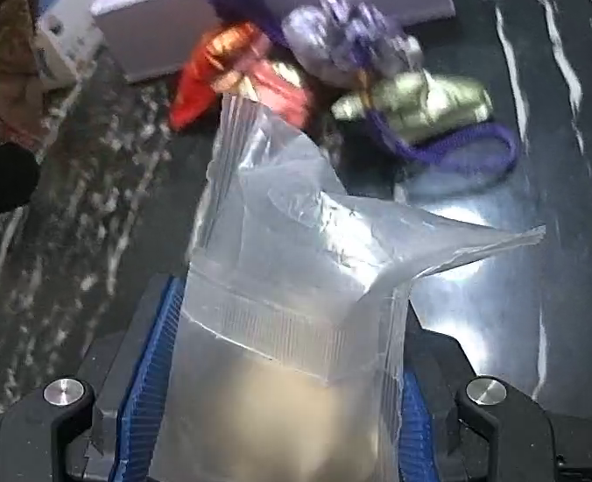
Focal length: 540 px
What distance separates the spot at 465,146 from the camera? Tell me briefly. The camera is 23.4 centimeters from the spot at 465,146.
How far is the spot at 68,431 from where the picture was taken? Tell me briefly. I'd estimate 7.5 centimeters.
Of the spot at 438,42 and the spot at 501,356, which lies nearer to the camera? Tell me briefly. The spot at 501,356 is the nearer one.
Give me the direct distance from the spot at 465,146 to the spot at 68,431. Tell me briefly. I get 20.7 centimeters.
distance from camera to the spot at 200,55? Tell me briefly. Somewhere near 28.7 centimeters.
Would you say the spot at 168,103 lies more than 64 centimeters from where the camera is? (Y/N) N
